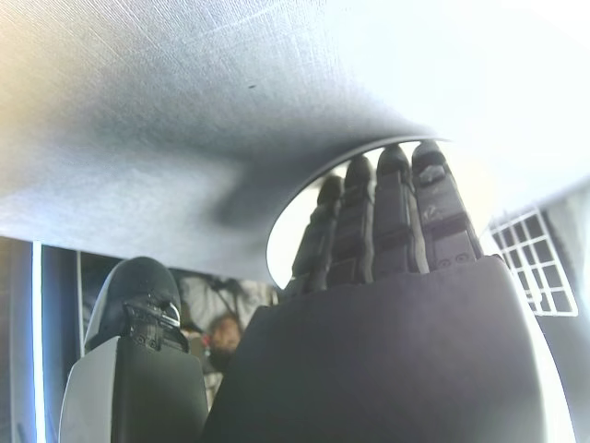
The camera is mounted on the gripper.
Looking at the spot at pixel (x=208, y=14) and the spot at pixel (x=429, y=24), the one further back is the spot at pixel (x=429, y=24).
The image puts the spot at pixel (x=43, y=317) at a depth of 43.9 cm.
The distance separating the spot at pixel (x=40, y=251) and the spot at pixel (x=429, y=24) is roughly 58.3 cm.
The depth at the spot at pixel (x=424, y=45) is 11.8 cm.
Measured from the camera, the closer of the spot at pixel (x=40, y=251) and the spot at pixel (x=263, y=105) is the spot at pixel (x=263, y=105).
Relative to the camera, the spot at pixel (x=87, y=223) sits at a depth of 20.4 cm.
